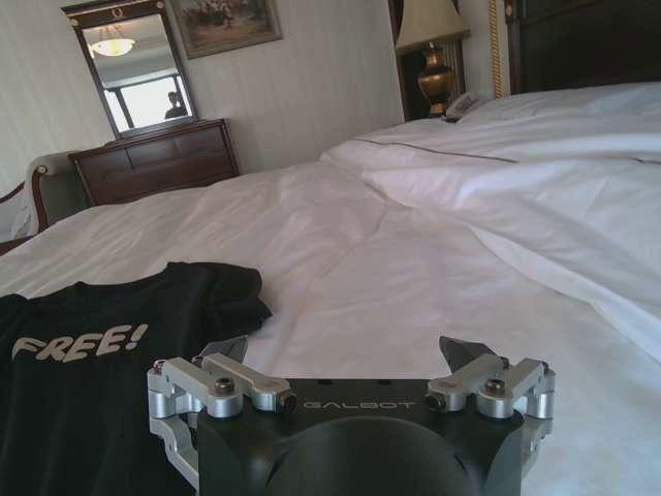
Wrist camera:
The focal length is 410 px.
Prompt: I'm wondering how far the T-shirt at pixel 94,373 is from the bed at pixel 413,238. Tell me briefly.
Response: Best guess: 47 cm.

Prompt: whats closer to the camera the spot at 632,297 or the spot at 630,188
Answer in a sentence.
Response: The spot at 632,297 is nearer.

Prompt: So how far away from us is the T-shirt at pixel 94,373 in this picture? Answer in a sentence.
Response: The camera is 47 cm from the T-shirt at pixel 94,373.

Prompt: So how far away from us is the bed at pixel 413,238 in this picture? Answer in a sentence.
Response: The bed at pixel 413,238 sits about 63 cm away.

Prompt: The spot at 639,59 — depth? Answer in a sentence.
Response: Its depth is about 133 cm.

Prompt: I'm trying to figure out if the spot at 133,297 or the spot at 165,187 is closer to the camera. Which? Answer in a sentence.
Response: The spot at 133,297 is closest.

